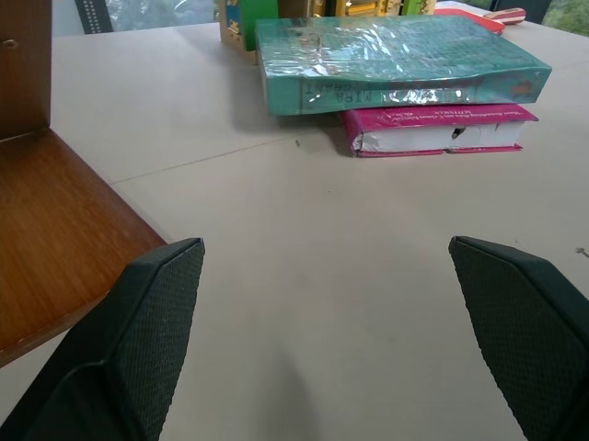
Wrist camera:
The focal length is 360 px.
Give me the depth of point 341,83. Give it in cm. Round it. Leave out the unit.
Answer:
27
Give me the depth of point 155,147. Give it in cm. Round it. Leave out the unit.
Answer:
28
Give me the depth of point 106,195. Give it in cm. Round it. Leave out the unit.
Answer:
22
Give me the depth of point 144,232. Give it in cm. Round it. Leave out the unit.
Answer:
20
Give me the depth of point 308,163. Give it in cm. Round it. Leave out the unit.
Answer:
27
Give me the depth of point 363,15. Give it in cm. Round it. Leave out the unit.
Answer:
44
